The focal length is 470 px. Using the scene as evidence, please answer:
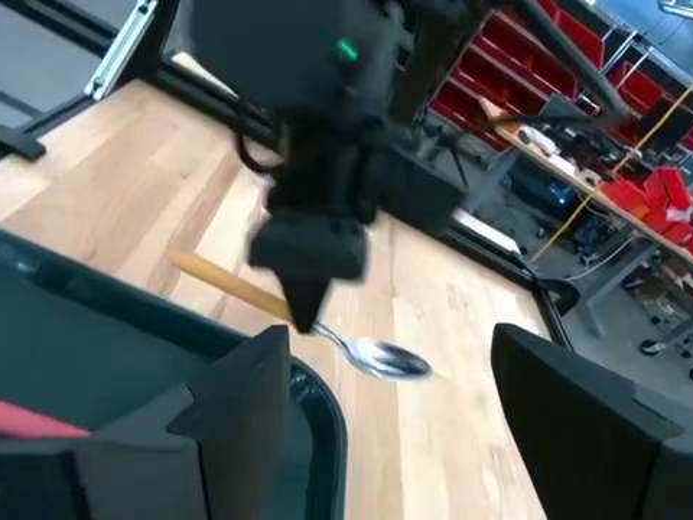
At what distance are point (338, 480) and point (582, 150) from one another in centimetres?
271.7

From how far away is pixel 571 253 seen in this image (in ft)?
12.468

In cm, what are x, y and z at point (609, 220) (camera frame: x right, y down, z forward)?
(219.5, -33.1, 390.0)

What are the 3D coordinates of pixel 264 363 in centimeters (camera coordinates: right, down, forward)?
(-1.5, 1.8, 8.3)

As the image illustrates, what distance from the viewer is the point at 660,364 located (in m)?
3.204

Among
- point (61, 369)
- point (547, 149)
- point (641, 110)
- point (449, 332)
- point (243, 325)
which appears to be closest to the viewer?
point (61, 369)

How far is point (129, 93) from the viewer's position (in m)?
0.598

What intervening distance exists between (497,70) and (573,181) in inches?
73.28

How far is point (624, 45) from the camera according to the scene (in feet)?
12.980

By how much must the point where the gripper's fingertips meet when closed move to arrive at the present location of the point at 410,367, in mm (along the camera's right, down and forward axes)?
(37, 60, 233)

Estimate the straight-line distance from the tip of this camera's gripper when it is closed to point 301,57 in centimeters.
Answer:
11.8

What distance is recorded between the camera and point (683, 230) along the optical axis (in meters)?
2.577

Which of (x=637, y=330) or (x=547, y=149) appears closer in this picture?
(x=547, y=149)

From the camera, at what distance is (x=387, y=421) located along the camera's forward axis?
421 mm

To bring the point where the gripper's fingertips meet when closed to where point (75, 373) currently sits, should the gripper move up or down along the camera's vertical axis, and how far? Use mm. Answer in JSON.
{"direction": "down", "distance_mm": 56}

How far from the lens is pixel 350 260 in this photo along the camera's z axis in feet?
0.692

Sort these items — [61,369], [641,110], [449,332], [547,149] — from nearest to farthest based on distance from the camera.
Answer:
[61,369], [449,332], [547,149], [641,110]

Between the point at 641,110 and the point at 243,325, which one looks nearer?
the point at 243,325

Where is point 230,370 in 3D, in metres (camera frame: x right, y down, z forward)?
(-0.020, 0.019, 0.079)

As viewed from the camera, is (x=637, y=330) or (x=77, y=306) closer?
(x=77, y=306)

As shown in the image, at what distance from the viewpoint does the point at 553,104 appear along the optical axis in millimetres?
2826

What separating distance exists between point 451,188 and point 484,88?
412.4cm

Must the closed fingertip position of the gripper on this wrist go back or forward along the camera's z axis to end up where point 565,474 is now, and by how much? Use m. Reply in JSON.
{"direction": "back", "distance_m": 0.032}

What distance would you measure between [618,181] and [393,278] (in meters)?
2.397

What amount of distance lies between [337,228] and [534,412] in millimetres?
144

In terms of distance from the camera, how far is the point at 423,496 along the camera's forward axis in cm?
38.2

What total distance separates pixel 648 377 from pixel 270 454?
11.486ft
